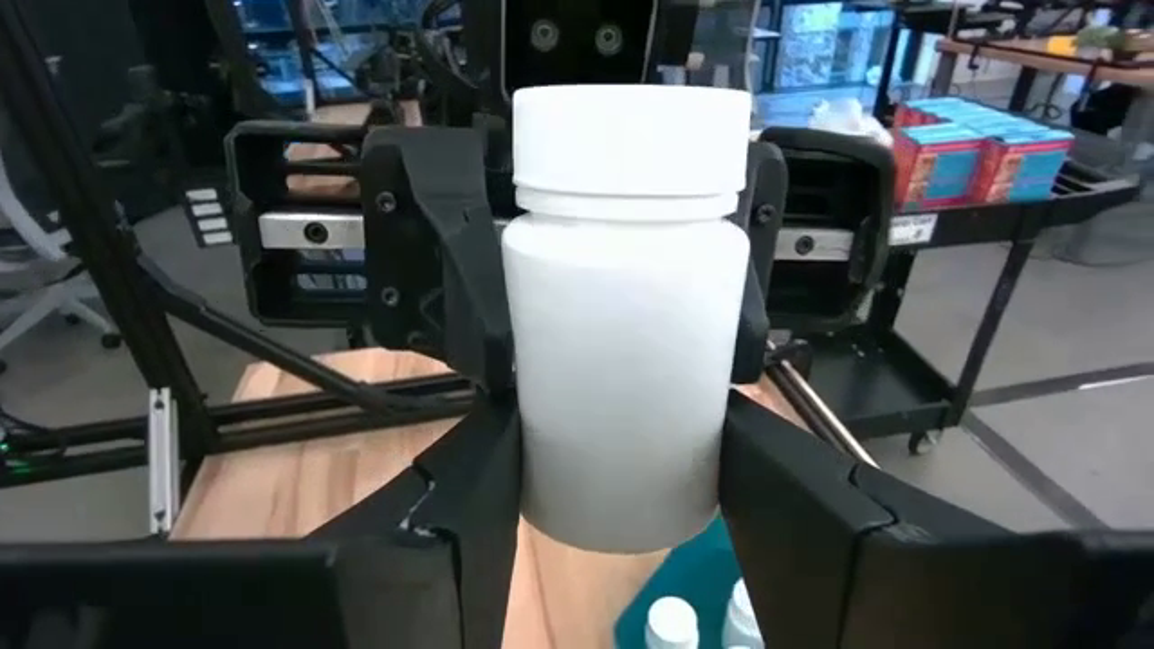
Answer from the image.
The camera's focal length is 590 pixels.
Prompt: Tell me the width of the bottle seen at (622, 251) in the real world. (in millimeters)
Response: Something like 34 mm.

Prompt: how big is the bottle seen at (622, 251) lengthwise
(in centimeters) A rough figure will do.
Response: 7 cm or so.

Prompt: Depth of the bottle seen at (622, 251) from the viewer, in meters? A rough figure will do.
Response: It's about 0.08 m away.

